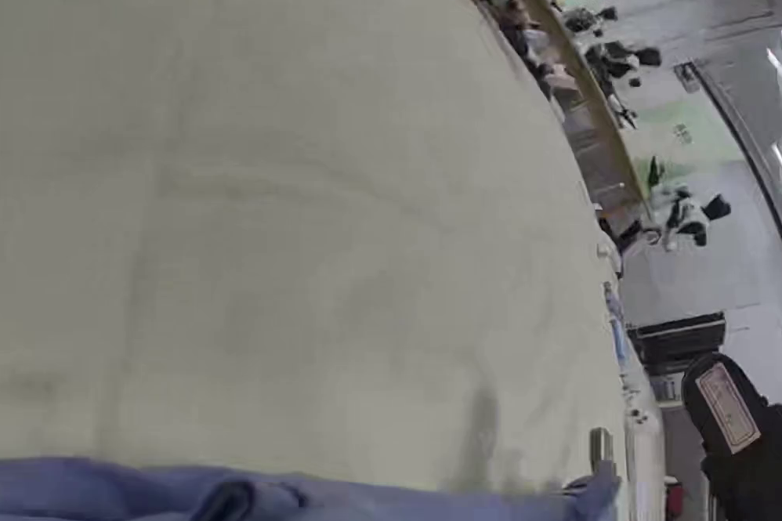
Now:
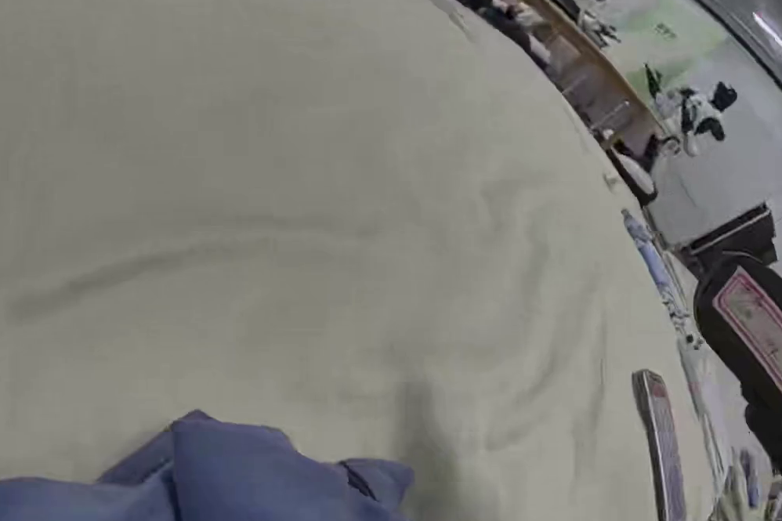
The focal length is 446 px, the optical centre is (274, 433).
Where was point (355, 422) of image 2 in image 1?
[420, 407]
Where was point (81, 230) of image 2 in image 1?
[225, 131]
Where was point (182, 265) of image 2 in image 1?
[311, 207]
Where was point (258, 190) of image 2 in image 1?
[373, 163]
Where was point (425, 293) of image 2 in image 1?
[476, 308]
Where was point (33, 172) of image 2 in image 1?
[182, 53]
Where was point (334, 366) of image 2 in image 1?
[413, 350]
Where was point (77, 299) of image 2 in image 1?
[216, 199]
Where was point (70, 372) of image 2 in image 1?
[199, 273]
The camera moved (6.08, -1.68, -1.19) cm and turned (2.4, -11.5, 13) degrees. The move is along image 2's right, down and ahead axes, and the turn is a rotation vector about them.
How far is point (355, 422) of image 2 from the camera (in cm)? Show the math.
In image 1: (420, 407)
Lens distortion: small
Without the rotation = (420, 407) rotated by (-2.4, 11.5, -13) degrees = (517, 378)
Disparity in x = 517 - 355 = 162 px
Pixels from centre = 517 - 274 = 243 px
Depth = (focal length × move right - pixels from centre × move ahead) / disparity = (446 × 6.08 - 243 × (-1.19)) / 162 = (2711.68 - (-289.17)) / 162 = 3000.85 / 162 = 18.5 cm
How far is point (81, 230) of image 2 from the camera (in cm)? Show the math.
In image 1: (225, 131)
Lens distortion: too large to triangulate
Depth by eye ≈ 14.8 cm
